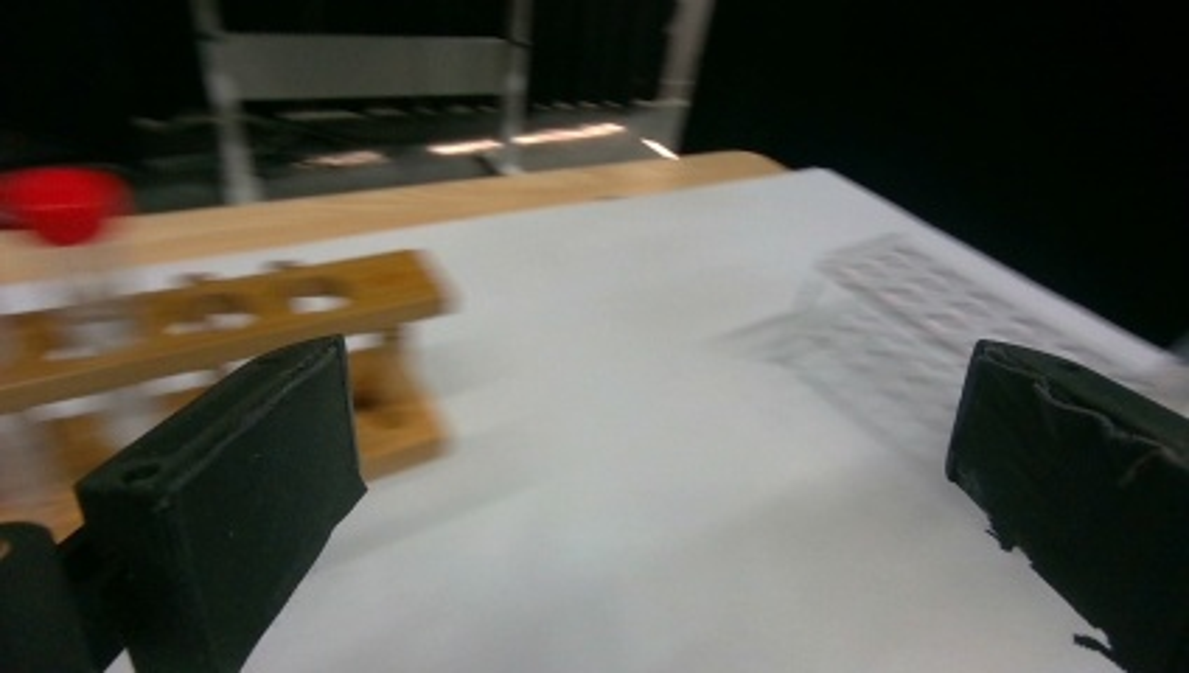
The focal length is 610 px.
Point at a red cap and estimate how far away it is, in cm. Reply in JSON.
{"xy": [60, 200], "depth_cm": 14.6}
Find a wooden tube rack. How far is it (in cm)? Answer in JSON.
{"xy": [220, 321], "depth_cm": 19.6}
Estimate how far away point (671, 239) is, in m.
0.460
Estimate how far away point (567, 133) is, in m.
2.262
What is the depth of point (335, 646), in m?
0.200
